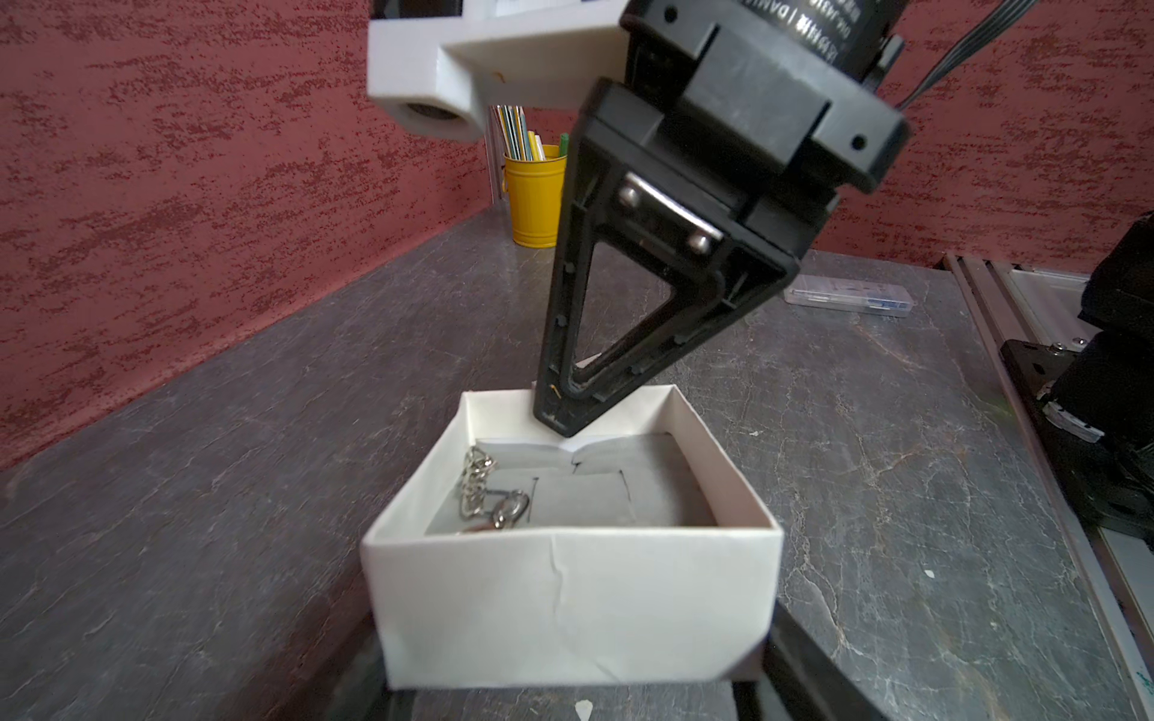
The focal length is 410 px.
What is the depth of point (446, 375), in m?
0.394
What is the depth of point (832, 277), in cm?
52.2
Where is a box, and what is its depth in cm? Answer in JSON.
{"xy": [535, 607], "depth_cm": 6.9}
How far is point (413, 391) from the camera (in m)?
0.377
